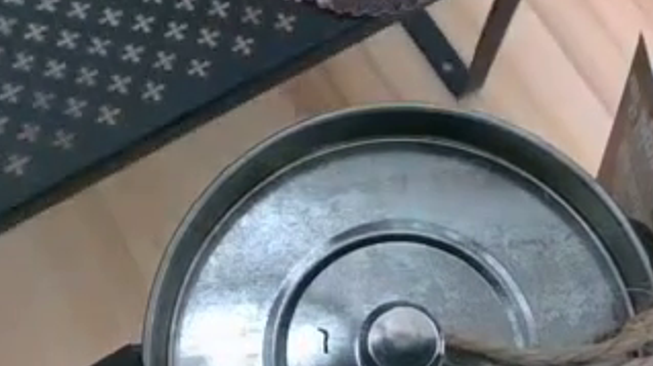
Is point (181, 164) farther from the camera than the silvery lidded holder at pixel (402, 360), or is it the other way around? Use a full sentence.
Between point (181, 164) and the silvery lidded holder at pixel (402, 360), the one lying at greater depth is point (181, 164).
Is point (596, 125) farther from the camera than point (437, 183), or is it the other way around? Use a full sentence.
Between point (596, 125) and point (437, 183), the one lying at greater depth is point (596, 125).
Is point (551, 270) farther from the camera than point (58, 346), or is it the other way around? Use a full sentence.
Between point (551, 270) and point (58, 346), the one lying at greater depth is point (58, 346).
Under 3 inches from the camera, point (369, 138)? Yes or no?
No
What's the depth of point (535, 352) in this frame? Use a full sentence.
Measured from the camera, point (535, 352) is 3.6 inches away.
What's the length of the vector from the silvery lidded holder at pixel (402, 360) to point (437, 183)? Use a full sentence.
The vector from the silvery lidded holder at pixel (402, 360) to point (437, 183) has a length of 1.1 inches.
